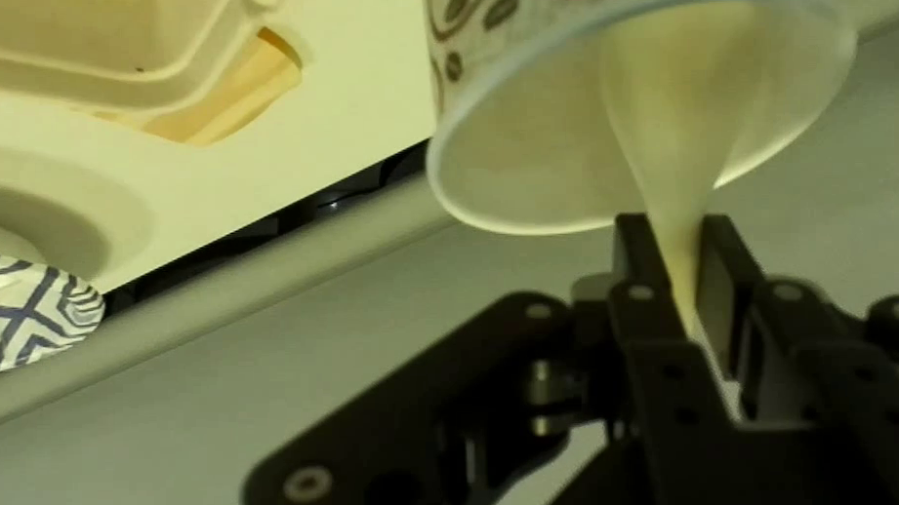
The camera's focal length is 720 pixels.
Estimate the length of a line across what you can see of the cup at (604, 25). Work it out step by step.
Physical size ≈ 7.7 cm
Endpoints: (428, 37), (838, 10)
Apparent size = √((838 − 428)² + (37 − 10)²) = 411 px
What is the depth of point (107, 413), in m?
0.496
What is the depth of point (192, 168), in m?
0.322
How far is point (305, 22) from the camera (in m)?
0.259
